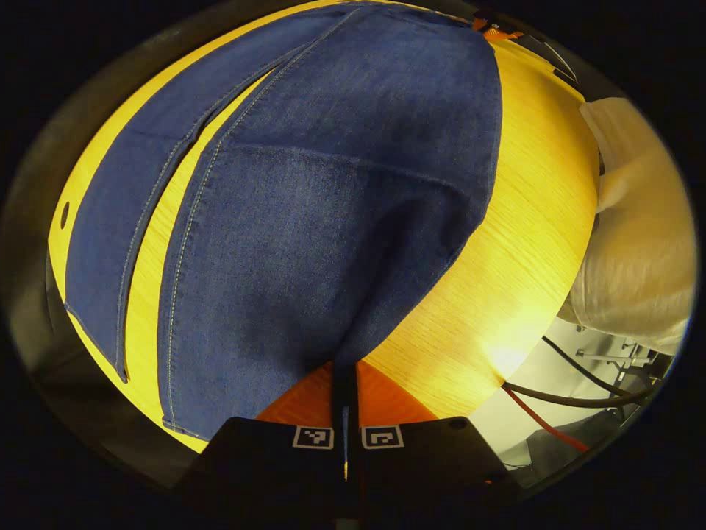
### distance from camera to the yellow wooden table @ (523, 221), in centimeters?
11.9

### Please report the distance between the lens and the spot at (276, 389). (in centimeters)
12.5

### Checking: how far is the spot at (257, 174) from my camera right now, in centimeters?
12.2

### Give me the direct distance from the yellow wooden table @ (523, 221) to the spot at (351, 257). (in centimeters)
11.3

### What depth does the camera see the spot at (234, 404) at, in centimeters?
12.7

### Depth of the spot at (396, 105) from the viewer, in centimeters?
11.6

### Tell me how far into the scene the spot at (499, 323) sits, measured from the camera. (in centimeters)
12.2

